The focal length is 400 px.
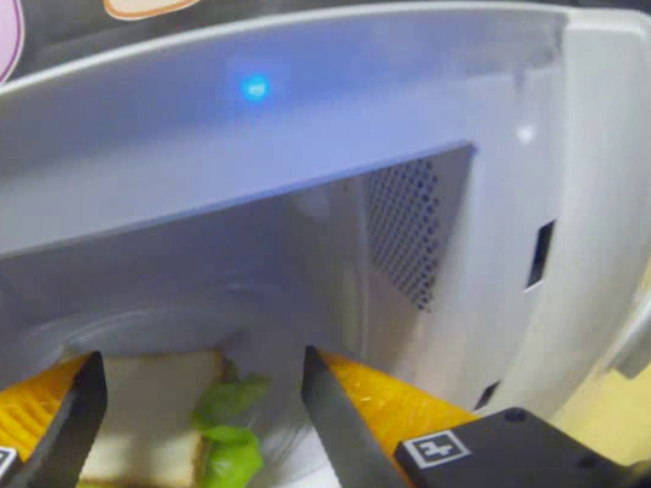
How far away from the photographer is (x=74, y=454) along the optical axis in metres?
0.082

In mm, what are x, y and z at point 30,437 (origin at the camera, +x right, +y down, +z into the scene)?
(-67, 62, 66)

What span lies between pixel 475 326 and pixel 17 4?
0.526 m

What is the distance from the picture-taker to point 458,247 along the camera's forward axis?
0.104m

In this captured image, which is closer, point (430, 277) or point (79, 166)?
point (79, 166)

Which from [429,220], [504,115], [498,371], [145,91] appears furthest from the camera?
[498,371]

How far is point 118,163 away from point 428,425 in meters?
0.105

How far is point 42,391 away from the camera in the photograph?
0.092 meters

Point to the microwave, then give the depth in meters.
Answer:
(173, 152), 0.058 meters

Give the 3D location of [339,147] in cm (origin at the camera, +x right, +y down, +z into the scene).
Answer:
(0.3, -2.0, 6.9)

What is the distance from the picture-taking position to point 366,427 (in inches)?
3.77

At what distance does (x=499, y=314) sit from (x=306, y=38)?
112mm

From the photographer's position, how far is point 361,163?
73 millimetres

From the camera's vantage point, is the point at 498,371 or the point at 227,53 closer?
the point at 227,53

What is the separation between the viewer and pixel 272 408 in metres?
0.208

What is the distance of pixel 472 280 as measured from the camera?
109 mm

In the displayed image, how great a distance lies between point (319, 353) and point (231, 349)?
0.401 feet

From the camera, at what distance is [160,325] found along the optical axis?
0.839 ft
